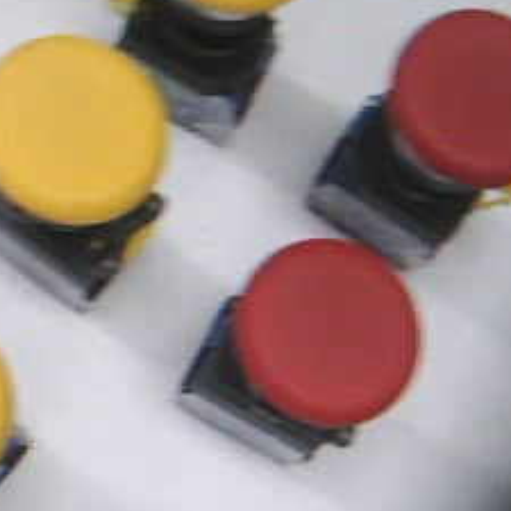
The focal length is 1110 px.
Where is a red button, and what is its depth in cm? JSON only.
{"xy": [325, 332], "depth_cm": 21.9}
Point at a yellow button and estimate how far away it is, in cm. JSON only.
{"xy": [73, 116], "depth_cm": 21.9}
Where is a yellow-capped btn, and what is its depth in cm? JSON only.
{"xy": [198, 30], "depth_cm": 25.2}
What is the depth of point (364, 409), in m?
0.219
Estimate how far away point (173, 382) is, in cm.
29.0
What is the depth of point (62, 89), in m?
0.219
